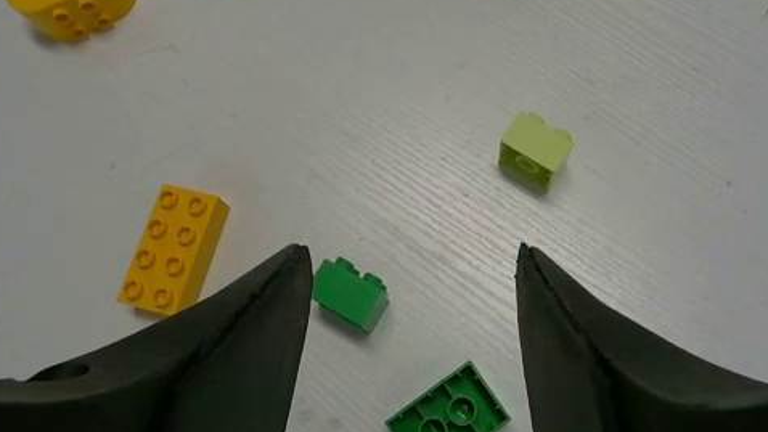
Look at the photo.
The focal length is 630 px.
Can you confirm whether the yellow brick seen at (175, 249) is narrower than 2 cm? Reply YES or NO. Answer: NO
which way must the yellow brick seen at (175, 249) travel sideways to end up centred in the photo? Answer: Right
